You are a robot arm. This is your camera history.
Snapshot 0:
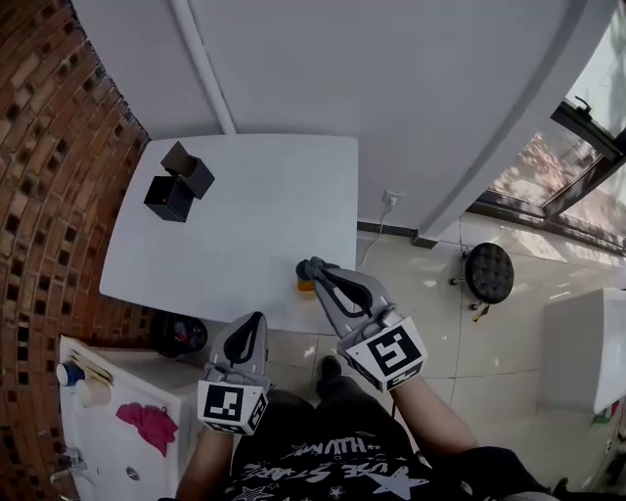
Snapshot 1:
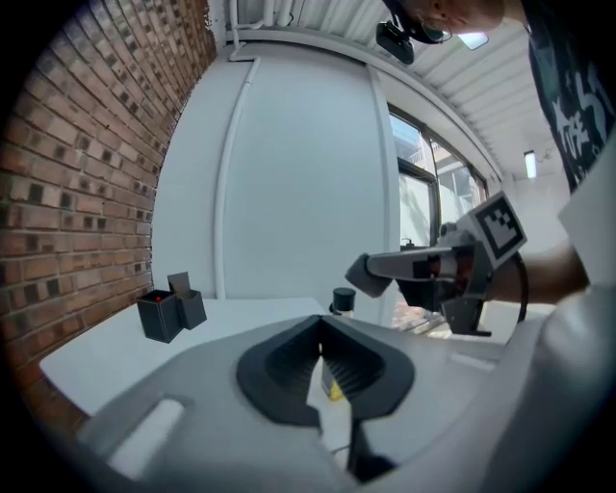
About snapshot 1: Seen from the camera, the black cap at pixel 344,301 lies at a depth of 7 inches.
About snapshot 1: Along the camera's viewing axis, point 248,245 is 24 inches out.
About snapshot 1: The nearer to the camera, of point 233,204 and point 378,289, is point 378,289.
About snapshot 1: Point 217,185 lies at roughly 22 inches from the camera.
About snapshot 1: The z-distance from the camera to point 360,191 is 29 inches.
